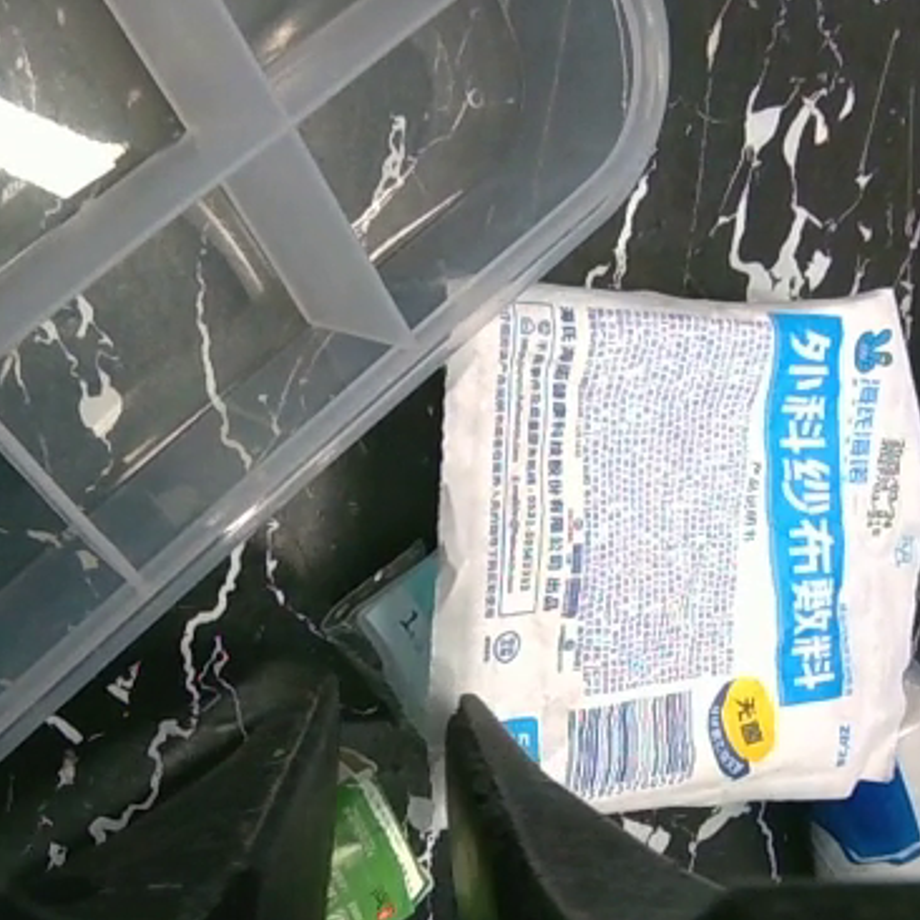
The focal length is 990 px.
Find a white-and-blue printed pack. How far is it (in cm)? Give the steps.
Position in the image: (687, 491)
Opposite edges: (678, 804), (685, 304)
Size in the image = sqrt((685 - 678)^2 + (804 - 304)^2) = 500 px
Actual size: about 8.4 cm
Distance from the camera = focal length * actual size / size in the image = 990 * 8.4 / 500 = 16.6 cm
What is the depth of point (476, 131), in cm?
14.9
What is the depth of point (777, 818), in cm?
26.0
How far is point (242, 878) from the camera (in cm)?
7.8
